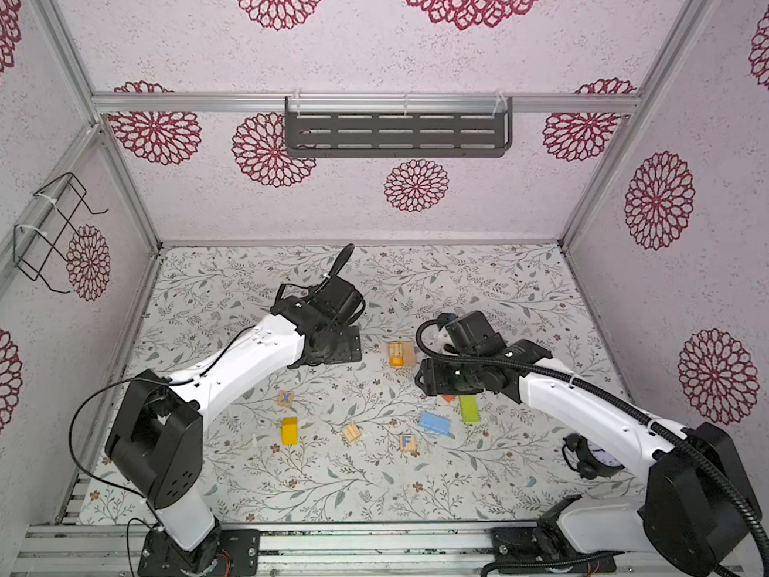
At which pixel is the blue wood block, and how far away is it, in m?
(428, 421), 0.902 m
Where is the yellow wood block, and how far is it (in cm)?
(289, 427), 88.4 cm
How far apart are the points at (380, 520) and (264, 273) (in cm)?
66.0
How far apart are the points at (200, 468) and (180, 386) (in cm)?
10.5
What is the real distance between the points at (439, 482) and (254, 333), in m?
0.513
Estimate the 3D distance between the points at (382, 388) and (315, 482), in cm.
24.0
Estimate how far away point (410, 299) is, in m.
1.120
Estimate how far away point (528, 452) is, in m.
0.870
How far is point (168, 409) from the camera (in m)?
0.495
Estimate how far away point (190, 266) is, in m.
1.189
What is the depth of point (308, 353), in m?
0.623
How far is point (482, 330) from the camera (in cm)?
67.3
